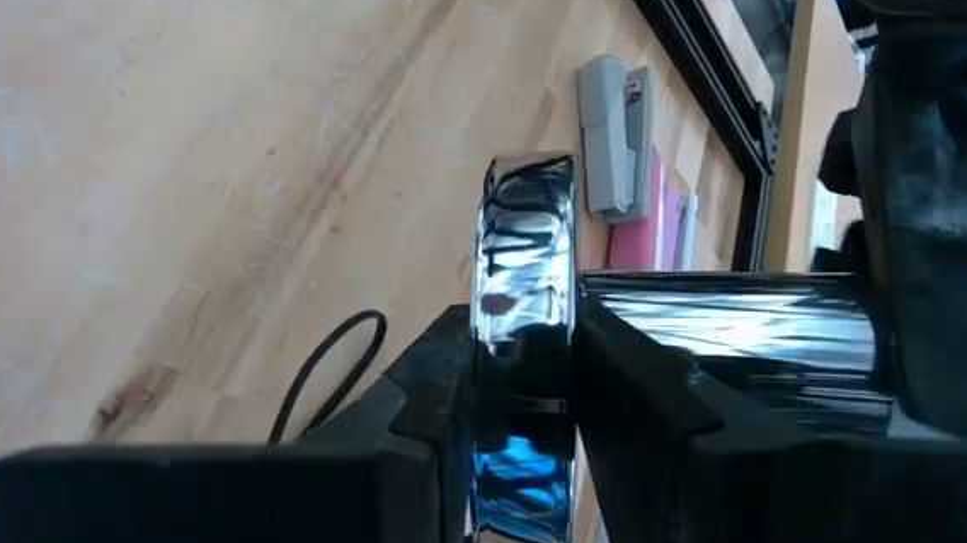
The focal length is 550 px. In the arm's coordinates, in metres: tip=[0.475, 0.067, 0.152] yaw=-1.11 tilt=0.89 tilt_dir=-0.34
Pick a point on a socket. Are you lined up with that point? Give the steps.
Socket: at (525, 244)
Where the gripper would land, going straight down: (241, 345)
Offset right in the image ≈ -0.013 m (as if seen from straight overhead; perspective puts the point's pixel right of the landing spot)
Offset up in the image ≈ 0.014 m
Image right, in the arm's axes = (cos(yaw), sin(yaw)) = (cos(-1.11), sin(-1.11)) = (0.445, -0.896)
Image up, in the arm's axes = (-sin(yaw), cos(yaw)) = (0.896, 0.445)
Move = offset right × image right + offset up × image up = -0.013 × (0.445, -0.896) + 0.014 × (0.896, 0.445) = (0.007, 0.018) m
Target = tip + move = (0.475, 0.067) + (0.007, 0.018) = (0.482, 0.085) m
Distance to move = √(0.007² + 0.018²) = 0.019 m
Lined up (within 0.02 m)? 0.019 < 0.02, so yes
